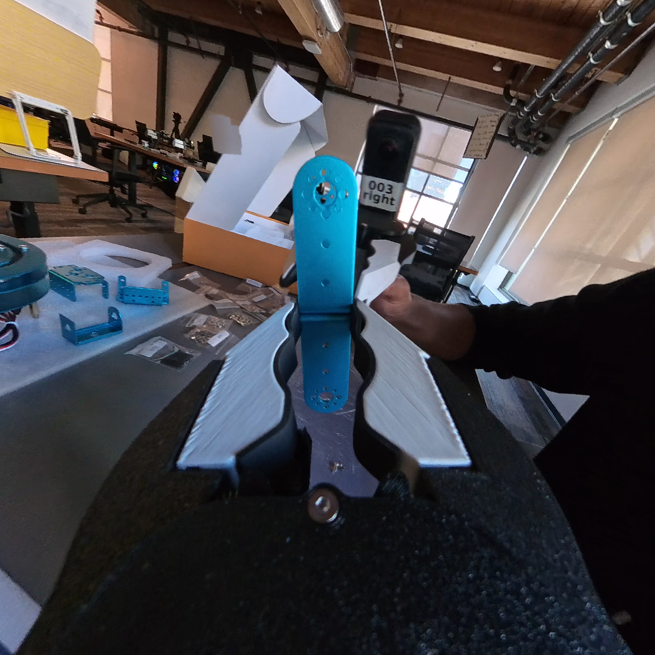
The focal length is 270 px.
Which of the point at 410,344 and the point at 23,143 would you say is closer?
the point at 410,344

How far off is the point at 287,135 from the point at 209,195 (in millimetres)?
170

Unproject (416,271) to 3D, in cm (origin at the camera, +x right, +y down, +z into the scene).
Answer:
(77.4, -48.9, 239.5)

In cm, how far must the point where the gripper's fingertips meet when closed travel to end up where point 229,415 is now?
9.2

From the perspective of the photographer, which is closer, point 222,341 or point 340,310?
point 340,310

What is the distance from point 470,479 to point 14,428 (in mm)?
285

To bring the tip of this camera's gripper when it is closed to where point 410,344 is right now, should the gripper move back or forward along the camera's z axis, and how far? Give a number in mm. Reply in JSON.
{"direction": "back", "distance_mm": 52}

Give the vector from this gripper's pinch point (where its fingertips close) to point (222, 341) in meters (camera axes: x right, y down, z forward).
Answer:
(-0.135, 0.032, 0.199)

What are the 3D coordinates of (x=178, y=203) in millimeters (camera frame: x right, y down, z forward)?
(-1493, -1241, 2749)

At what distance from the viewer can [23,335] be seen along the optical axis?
0.854 ft

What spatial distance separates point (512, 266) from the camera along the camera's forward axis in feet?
14.619

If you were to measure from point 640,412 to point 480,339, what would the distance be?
0.194 m

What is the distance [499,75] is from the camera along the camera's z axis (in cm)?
424.3

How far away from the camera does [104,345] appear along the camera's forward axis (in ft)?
0.925

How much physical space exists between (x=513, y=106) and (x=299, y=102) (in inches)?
229.53

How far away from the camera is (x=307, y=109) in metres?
0.430

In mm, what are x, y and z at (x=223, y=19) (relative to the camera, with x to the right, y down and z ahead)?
(-1858, -5524, 4930)

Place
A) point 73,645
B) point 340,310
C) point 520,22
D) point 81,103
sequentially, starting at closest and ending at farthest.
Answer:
point 73,645 → point 340,310 → point 81,103 → point 520,22

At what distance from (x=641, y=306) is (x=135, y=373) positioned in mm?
532

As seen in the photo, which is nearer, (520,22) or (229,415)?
(229,415)

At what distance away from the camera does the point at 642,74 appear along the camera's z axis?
2.935 metres

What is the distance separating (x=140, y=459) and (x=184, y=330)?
0.320 metres

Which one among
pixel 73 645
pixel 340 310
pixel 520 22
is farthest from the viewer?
pixel 520 22

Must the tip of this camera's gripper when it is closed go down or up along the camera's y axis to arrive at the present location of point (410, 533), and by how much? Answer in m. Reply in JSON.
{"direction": "down", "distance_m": 0.050}

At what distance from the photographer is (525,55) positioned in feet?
11.305

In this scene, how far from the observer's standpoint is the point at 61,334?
27.6 centimetres

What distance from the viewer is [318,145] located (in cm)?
73.2
